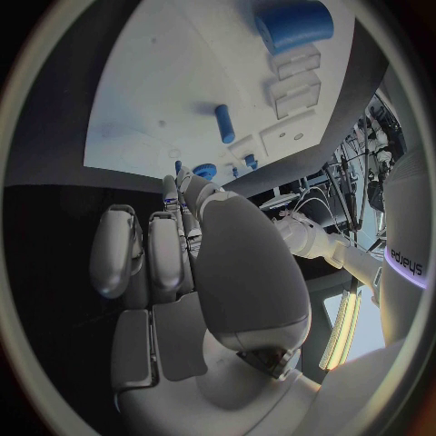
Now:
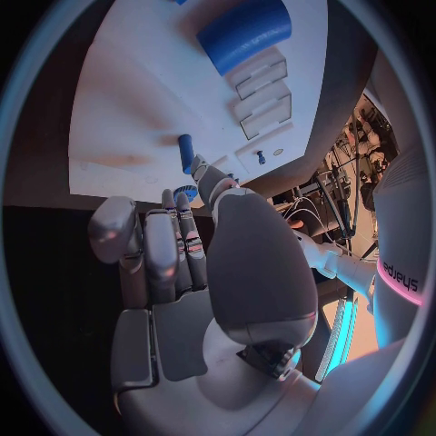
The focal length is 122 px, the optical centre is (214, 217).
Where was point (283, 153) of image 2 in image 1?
[302, 138]
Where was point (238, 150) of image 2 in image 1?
[263, 130]
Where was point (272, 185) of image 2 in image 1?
[284, 172]
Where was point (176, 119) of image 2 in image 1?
[216, 88]
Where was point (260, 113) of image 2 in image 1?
[292, 96]
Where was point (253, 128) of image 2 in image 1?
[284, 109]
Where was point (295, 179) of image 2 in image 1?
[306, 168]
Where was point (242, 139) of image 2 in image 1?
[271, 119]
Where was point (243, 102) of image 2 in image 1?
[281, 82]
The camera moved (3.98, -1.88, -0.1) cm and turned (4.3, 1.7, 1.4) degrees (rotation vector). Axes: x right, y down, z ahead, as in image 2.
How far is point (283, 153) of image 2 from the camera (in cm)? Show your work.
In image 1: (302, 138)
Lens distortion: too large to triangulate
Estimated depth ≈ 24.5 cm
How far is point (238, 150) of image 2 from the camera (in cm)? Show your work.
In image 1: (263, 130)
Lens distortion: too large to triangulate
Estimated depth ≈ 20.8 cm
